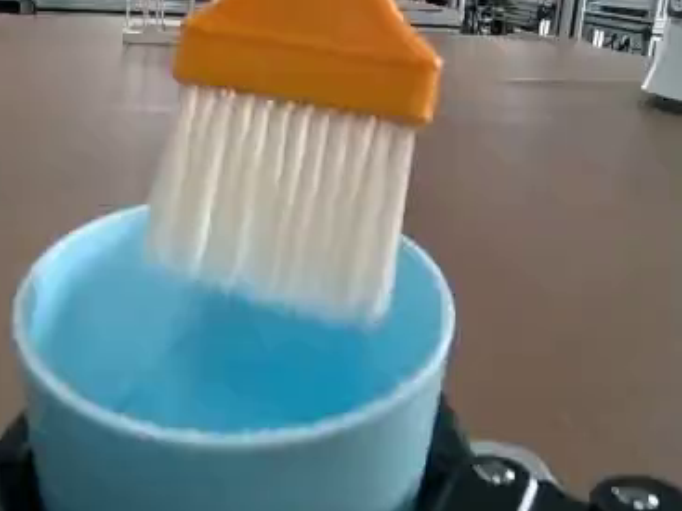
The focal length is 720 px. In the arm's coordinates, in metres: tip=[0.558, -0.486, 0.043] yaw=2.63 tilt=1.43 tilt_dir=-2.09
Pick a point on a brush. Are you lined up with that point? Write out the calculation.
Brush: pixel (313, 15)
Going straight down, the gripper lands at: (249, 389)
Offset right in the picture ~ 0.009 m
Offset up in the picture ~ -0.028 m, ignoring height (the point only appears above the landing spot because of the viewpoint)
Picture right, in the arm's axes = (cos(yaw), sin(yaw)) = (cos(2.63), sin(2.63)) = (-0.872, 0.490)
Picture up, in the arm's axes = (-sin(yaw), cos(yaw)) = (-0.490, -0.872)
Move = offset right * picture right + offset up * picture up = 0.009 * (-0.872, 0.490) + (-0.028) * (-0.490, -0.872) = (0.006, 0.029) m
Goal = tip + move = (0.558, -0.486) + (0.006, 0.029) = (0.564, -0.457) m
Length of the move = sqrt(0.006**2 + 0.029**2) = 0.030 m
Lined up (within 0.02 m)? 0.030 >= 0.02, so no
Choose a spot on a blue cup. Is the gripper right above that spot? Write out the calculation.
Blue cup: pixel (229, 480)
Going straight down, the gripper lands at: (249, 389)
Offset right in the picture ~ 0.001 m
Offset up in the picture ~ -0.063 m
Picture right, in the arm's axes = (cos(yaw), sin(yaw)) = (cos(2.63), sin(2.63)) = (-0.872, 0.490)
Picture up, in the arm's axes = (-sin(yaw), cos(yaw)) = (-0.490, -0.872)
Move = offset right * picture right + offset up * picture up = 0.001 * (-0.872, 0.490) + (-0.063) * (-0.490, -0.872) = (0.030, 0.055) m
Goal = tip + move = (0.558, -0.486) + (0.030, 0.055) = (0.588, -0.431) m
Length of the move = sqrt(0.030**2 + 0.055**2) = 0.063 m
Lined up (within 0.02 m)? 0.063 >= 0.02, so no
